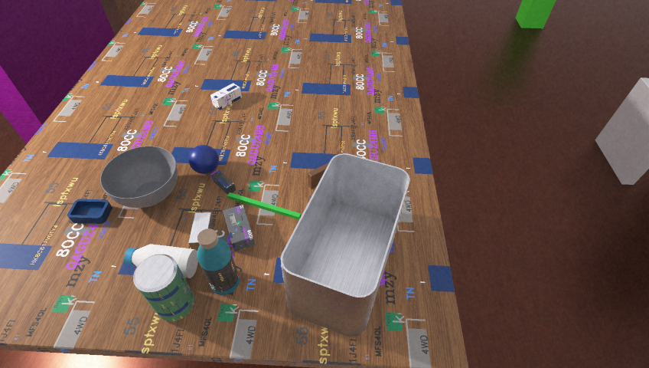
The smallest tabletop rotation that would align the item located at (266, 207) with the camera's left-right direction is 20°.
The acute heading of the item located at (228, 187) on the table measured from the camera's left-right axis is 45°.
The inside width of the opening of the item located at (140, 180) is 14.6 cm.
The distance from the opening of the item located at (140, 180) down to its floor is 7.1 cm.
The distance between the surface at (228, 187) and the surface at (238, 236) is 13.9 cm.
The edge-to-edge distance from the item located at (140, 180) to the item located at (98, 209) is 2.0 cm.
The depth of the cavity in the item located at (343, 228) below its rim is 15.2 cm.
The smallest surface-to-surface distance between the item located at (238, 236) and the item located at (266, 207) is 2.3 cm.
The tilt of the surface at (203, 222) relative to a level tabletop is 0°.
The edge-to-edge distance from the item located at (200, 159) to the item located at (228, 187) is 0.7 cm.
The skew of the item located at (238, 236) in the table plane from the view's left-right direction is 69°.
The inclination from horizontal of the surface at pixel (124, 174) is 57°.
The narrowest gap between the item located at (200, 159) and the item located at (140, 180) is 3.0 cm.
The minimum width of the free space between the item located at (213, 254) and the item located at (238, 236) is 3.7 cm.
